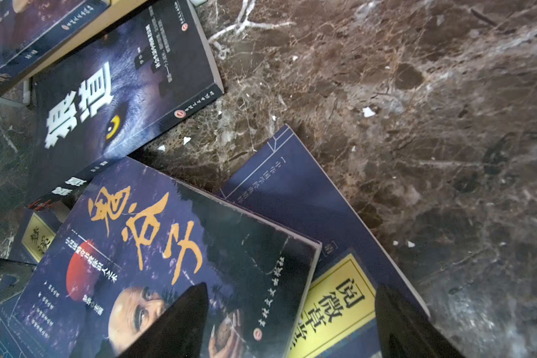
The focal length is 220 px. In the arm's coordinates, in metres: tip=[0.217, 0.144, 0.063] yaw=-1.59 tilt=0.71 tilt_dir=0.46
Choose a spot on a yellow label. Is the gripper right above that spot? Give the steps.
Yellow label: pixel (335, 305)
Going straight down, the gripper lands at: (304, 278)
Error right in the image: about 0.014 m
Error up in the image: about -0.014 m
Image right, in the arm's axes = (cos(yaw), sin(yaw)) = (cos(-1.59), sin(-1.59)) = (-0.019, -1.000)
Image up, in the arm's axes = (-sin(yaw), cos(yaw)) = (1.000, -0.019)
Move = error right * image right + error up * image up = 0.014 * (-0.019, -1.000) + (-0.014) * (1.000, -0.019) = (-0.014, -0.014) m
Goal = tip + move = (0.217, 0.144) + (-0.014, -0.014) = (0.203, 0.130) m
Distance to move = sqrt((-0.014)^2 + (-0.014)^2) = 0.01980 m
Lined up (within 0.02 m)? 0.01980 < 0.02, so yes
